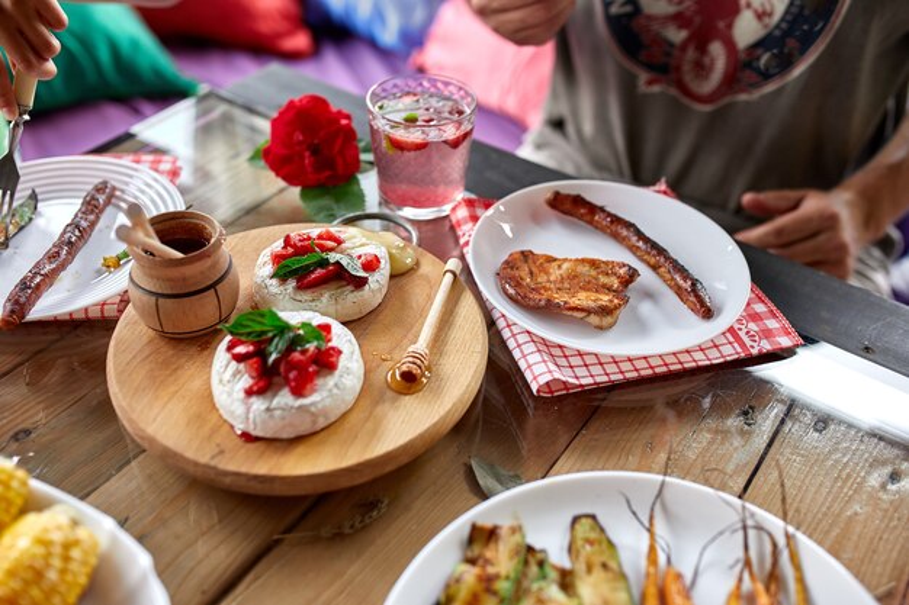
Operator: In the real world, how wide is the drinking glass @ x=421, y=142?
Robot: 8.9 cm
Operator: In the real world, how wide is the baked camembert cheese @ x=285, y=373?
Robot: 10.5 cm
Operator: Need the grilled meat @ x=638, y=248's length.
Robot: 16.6 cm
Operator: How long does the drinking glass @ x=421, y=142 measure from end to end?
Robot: 12.9 cm
